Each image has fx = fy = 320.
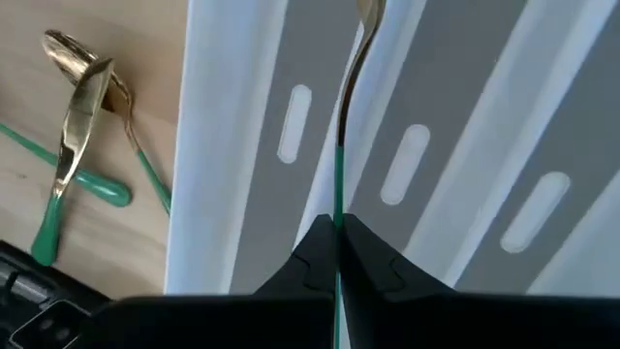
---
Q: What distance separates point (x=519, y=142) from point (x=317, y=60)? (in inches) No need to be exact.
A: 4 inches.
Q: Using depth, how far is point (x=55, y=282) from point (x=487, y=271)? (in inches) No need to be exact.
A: 14 inches.
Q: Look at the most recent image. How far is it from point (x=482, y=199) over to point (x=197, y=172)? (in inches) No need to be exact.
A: 6 inches.
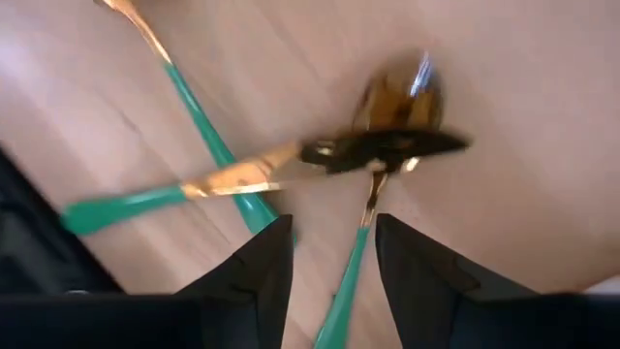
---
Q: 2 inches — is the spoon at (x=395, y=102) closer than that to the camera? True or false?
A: False.
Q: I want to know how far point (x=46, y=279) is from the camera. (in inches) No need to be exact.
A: 7 inches.
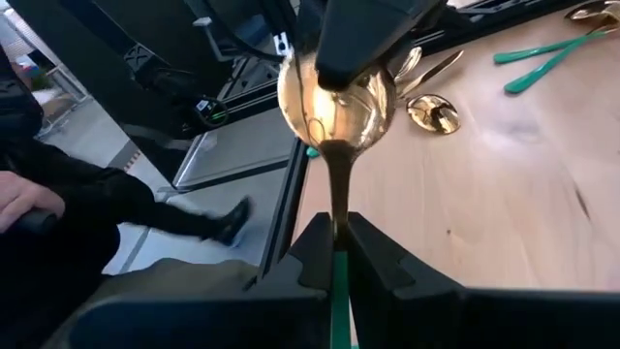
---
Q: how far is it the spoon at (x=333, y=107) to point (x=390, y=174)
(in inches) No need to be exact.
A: 9 inches.
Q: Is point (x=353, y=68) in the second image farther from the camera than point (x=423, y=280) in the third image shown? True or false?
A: True.
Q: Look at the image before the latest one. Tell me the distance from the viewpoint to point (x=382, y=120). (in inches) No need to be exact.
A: 5 inches.
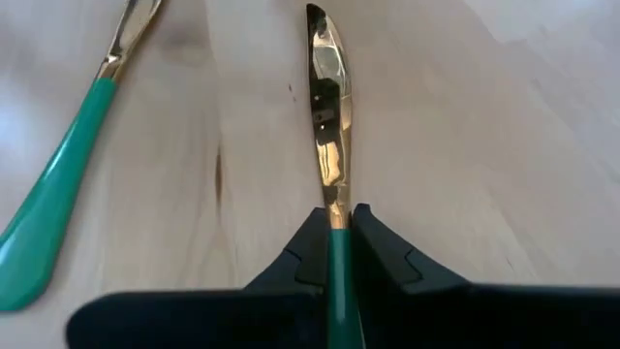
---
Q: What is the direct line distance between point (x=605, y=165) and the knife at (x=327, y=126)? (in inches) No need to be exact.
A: 4 inches.
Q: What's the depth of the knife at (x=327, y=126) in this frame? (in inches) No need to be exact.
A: 4 inches.
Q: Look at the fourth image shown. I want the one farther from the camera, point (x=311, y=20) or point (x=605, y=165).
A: Point (x=311, y=20).
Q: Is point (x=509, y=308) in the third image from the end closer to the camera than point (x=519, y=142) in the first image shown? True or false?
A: True.
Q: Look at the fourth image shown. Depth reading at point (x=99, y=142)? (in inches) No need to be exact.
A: 4 inches.
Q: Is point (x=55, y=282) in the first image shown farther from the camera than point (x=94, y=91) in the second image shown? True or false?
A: True.
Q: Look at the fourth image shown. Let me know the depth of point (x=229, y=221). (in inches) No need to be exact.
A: 4 inches.
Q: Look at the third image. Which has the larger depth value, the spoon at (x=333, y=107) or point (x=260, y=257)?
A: Point (x=260, y=257).
